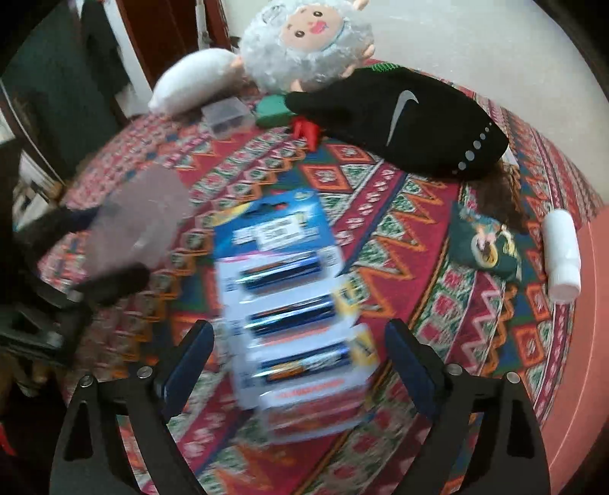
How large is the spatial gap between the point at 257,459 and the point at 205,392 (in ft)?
0.196

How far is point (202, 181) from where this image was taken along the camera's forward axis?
0.877 ft

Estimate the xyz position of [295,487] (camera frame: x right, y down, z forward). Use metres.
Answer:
(-0.008, 0.145, 0.129)

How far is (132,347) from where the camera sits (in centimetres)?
18.9

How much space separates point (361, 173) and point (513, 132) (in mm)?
262

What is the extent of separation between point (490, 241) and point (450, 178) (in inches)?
3.07

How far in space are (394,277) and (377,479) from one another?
0.478 feet

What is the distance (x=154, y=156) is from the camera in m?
0.312

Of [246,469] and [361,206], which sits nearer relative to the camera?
[246,469]

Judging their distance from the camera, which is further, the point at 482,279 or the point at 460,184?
the point at 460,184

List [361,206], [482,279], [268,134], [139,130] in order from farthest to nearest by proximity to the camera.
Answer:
[139,130], [268,134], [361,206], [482,279]

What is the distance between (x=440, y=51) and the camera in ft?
1.124

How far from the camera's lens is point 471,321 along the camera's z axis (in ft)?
0.548

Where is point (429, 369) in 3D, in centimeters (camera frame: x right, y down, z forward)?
(3.5, 3.1, 6.8)

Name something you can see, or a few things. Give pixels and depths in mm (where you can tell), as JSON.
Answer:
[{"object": "green pouch", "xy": [483, 243], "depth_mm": 190}, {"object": "white bottle", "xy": [561, 259]}, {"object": "container", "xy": [145, 220]}, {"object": "battery pack", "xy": [294, 308]}]

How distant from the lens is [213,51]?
312 millimetres

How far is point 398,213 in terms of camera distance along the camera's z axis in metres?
0.218

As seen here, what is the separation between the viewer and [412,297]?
0.601 feet
